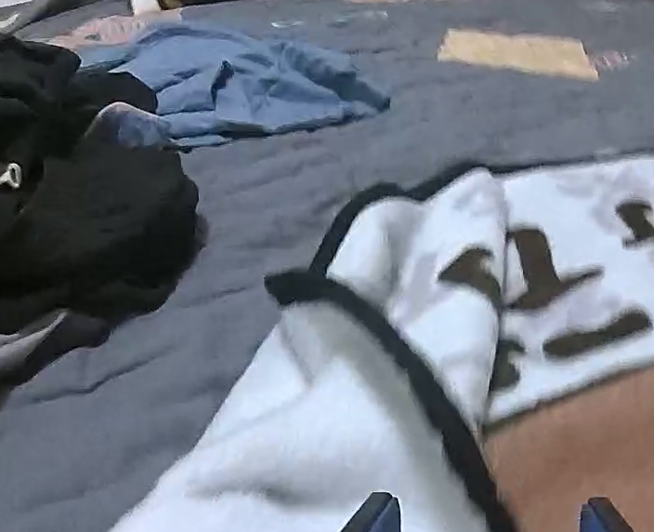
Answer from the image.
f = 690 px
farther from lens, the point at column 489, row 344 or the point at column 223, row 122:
the point at column 223, row 122
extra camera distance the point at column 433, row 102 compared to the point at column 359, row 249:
32.0 centimeters
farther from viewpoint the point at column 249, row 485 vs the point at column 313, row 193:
the point at column 313, row 193
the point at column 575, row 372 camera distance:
27.0 centimeters
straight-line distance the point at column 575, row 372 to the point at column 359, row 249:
11.4 centimeters
